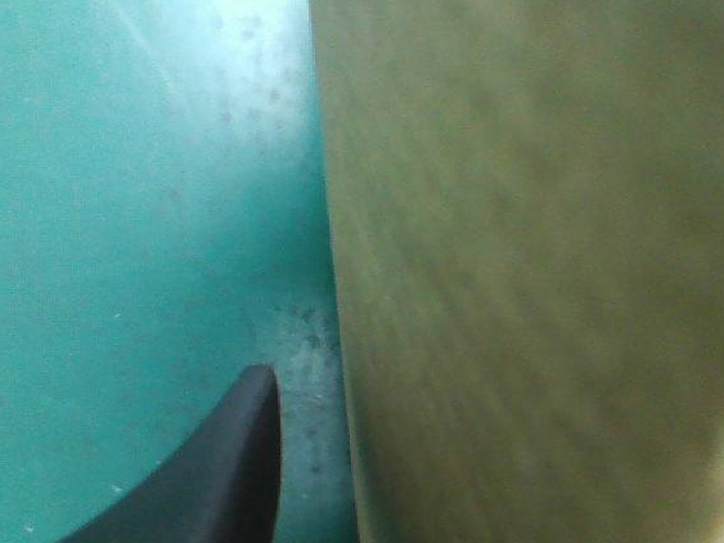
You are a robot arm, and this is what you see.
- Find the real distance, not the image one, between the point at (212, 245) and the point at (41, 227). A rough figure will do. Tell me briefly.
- Roughly 5 cm in a straight line.
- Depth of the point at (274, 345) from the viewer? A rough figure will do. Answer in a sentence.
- It's roughly 20 cm from the lens.
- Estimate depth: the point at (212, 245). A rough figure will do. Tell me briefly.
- 20 cm.
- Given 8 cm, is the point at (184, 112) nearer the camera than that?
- no
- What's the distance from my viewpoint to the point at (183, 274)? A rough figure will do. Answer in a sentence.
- It's 20 cm away.
